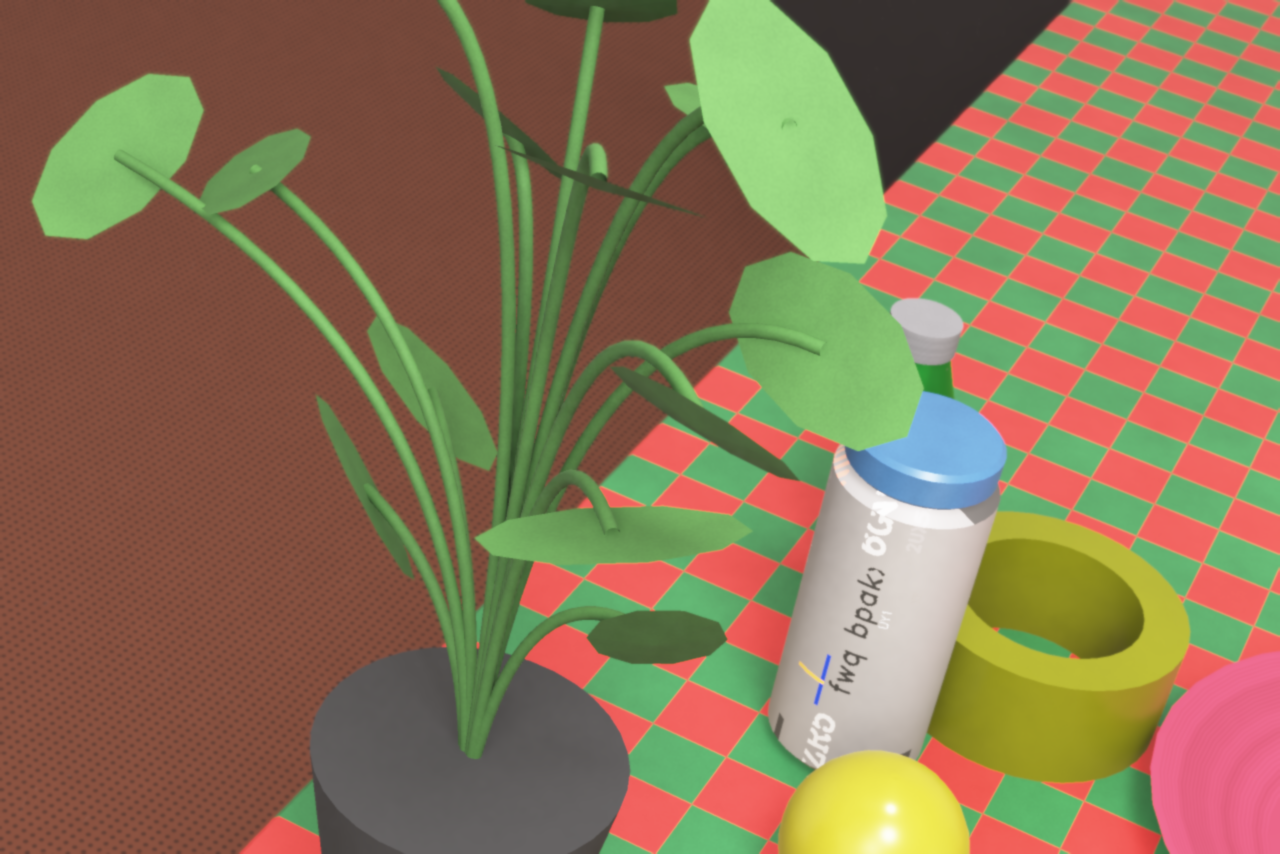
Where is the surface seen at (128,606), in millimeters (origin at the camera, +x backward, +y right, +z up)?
(-2035, -457, -161)

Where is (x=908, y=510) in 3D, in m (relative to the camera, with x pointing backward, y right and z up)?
(-0.799, 0.094, -0.029)

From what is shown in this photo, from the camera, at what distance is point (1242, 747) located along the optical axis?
2.987ft

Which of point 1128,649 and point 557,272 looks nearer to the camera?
point 557,272

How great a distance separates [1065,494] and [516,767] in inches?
16.87

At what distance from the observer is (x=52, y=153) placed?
0.710m

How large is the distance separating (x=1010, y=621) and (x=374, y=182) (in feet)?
6.192

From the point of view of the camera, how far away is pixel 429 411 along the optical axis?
677 millimetres

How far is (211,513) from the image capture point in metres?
2.166

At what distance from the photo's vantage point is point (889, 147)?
2.828 metres

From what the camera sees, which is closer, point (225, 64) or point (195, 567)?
point (195, 567)

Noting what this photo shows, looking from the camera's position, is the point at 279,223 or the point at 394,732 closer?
the point at 394,732

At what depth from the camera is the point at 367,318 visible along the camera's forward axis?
2.497 metres

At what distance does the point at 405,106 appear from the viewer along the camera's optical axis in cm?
293.2

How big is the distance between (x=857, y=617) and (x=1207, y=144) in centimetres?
69.6

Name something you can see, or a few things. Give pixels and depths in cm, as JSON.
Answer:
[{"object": "jar", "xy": [887, 586], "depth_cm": 81.4}]

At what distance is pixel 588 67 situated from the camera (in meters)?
0.593

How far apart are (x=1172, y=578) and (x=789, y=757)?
0.782 ft
